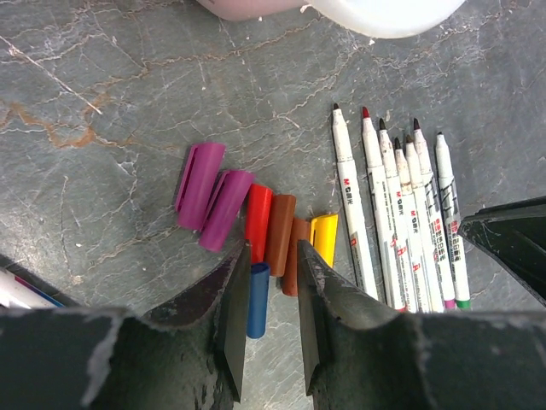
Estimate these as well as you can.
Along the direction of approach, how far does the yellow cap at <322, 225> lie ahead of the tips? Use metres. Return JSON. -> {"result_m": 0.027}
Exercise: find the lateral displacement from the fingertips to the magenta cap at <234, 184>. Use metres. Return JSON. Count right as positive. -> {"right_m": -0.018}
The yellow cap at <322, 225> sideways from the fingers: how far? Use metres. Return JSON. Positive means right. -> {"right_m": 0.027}
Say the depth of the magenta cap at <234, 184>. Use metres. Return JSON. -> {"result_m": 0.159}
